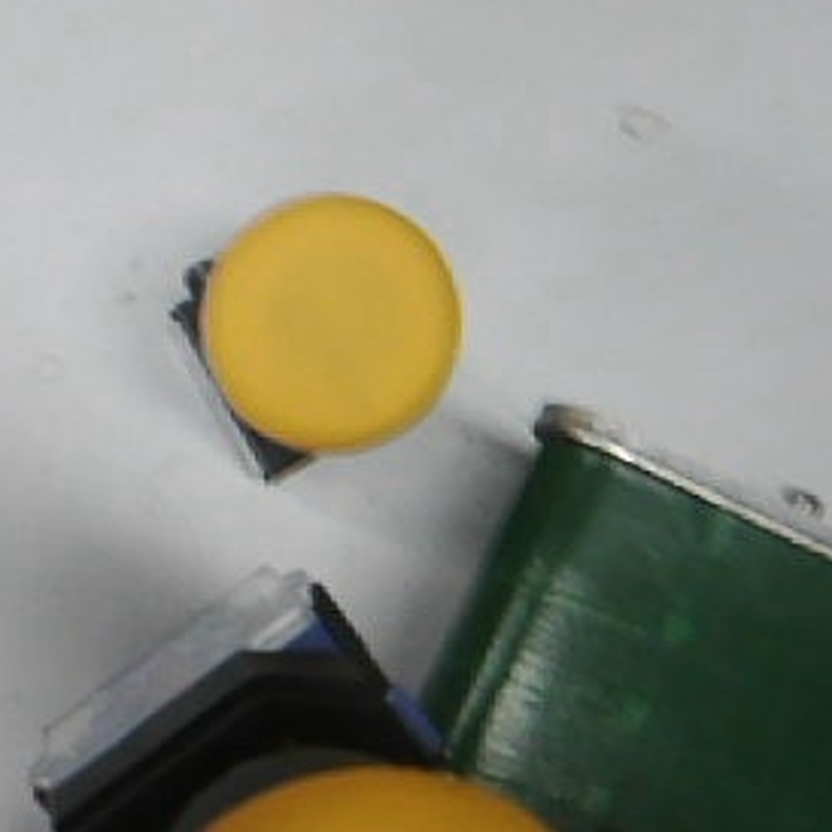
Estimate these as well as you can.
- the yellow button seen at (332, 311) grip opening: 3.8 centimetres
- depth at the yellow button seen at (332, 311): 21.9 centimetres
